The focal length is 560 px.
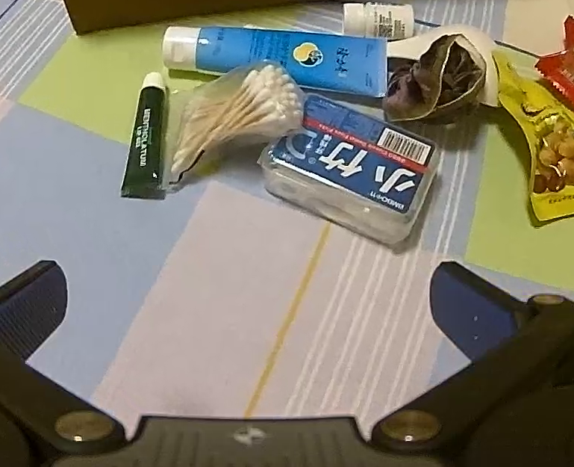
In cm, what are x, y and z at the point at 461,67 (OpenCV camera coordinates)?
(10.0, -9.1, 29.5)

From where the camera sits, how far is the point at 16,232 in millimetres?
247

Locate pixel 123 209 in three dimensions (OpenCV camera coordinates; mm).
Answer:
(-80, -11, 267)

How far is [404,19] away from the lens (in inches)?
13.74

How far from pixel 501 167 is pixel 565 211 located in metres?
0.047

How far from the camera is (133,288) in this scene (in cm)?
25.2

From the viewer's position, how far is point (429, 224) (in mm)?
290

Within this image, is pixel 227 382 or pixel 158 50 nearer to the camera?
pixel 227 382

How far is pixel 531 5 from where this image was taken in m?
0.370

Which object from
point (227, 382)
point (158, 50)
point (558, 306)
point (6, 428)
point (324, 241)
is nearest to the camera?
point (6, 428)

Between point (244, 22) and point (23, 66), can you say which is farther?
point (244, 22)

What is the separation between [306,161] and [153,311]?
0.103 m

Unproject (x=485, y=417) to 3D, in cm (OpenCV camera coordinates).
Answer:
(2.7, 2.6, 6.9)

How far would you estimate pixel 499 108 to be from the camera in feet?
1.086

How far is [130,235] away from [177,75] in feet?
0.389

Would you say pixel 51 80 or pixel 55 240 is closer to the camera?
pixel 55 240

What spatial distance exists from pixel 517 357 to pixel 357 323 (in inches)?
7.25

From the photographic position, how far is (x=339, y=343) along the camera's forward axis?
10.10 inches

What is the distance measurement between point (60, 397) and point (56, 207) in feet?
0.684

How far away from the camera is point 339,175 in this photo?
10.62 inches

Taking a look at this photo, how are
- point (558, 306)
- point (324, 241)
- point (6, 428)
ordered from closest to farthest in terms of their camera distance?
1. point (6, 428)
2. point (558, 306)
3. point (324, 241)

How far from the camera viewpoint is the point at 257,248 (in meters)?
0.274

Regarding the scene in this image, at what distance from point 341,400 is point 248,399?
4.2 centimetres
